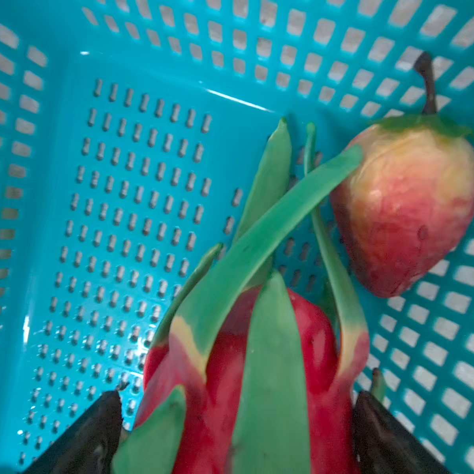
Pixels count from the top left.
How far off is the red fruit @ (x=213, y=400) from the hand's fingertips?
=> 2.7cm.
